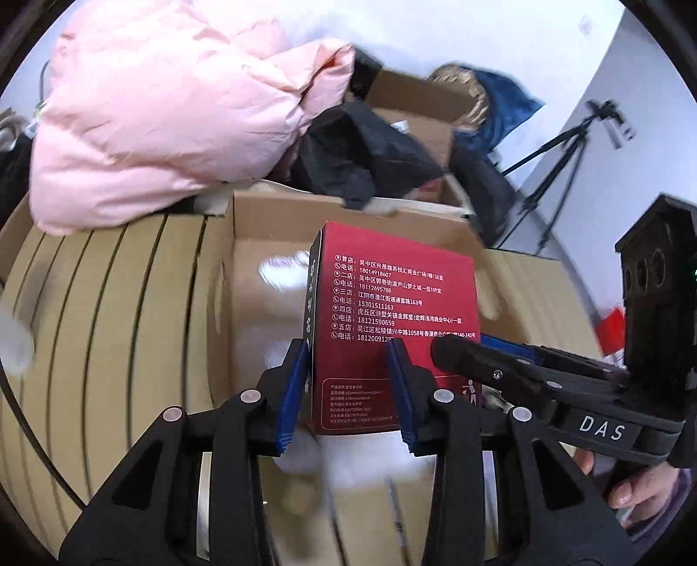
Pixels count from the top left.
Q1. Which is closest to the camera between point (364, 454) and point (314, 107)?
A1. point (364, 454)

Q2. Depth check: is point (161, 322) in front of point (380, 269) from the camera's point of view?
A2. no

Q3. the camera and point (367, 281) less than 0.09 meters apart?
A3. no

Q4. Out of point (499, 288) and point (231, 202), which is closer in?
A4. point (231, 202)

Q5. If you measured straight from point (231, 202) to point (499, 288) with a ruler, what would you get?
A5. 0.311 meters

